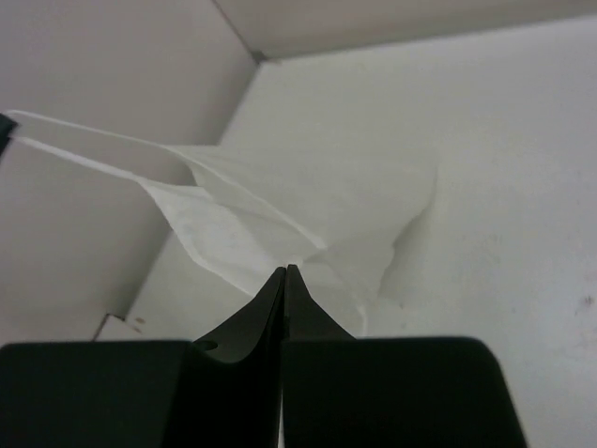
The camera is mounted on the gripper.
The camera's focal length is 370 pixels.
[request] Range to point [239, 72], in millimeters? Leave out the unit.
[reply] 993
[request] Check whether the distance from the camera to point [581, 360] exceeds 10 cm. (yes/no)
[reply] Yes.
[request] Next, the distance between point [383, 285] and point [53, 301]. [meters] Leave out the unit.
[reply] 0.627
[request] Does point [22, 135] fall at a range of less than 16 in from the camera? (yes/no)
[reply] No.
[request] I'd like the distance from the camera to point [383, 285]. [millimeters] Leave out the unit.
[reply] 496
